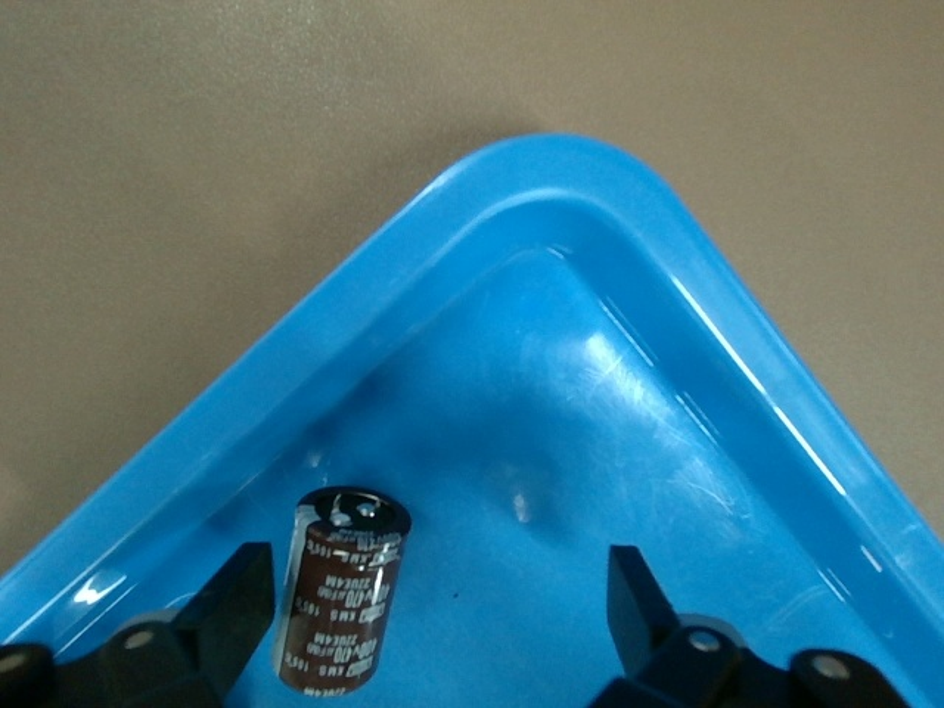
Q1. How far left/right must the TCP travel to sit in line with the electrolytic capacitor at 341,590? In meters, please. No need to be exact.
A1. The sideways correction needed to align the end effector with the electrolytic capacitor at 341,590 is 0.02 m to the left.

